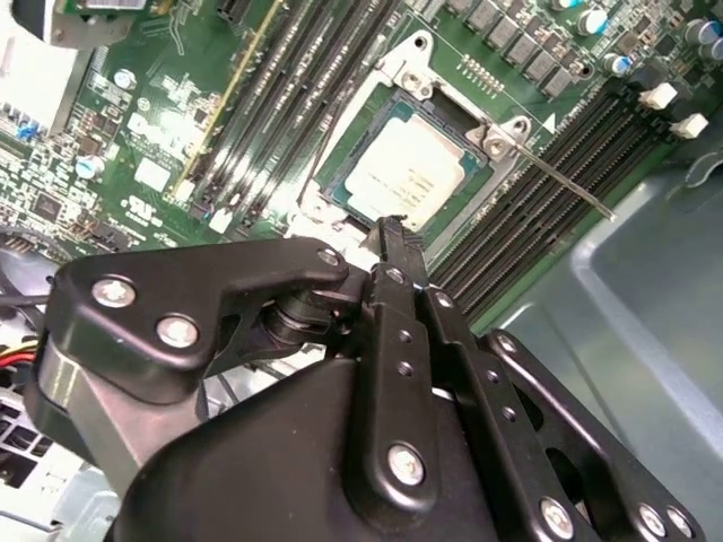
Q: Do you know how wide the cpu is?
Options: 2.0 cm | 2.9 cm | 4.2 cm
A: 4.2 cm
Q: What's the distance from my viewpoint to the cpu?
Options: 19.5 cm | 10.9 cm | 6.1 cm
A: 19.5 cm
